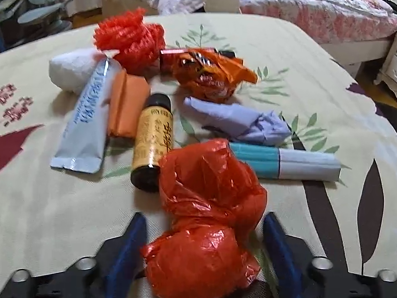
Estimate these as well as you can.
Between the flowered tablecloth at pixel column 12, row 218 and the white wad at pixel column 72, row 71, the one closer to the camera is the flowered tablecloth.
Measured from the camera, the farther of the silver tube at pixel column 87, row 125 and the crumpled red plastic bag at pixel column 205, row 245 is the silver tube.
Between the orange snack wrapper at pixel column 209, row 71 and the brown bottle at pixel column 153, row 141, the greater distance from the camera belongs to the orange snack wrapper.
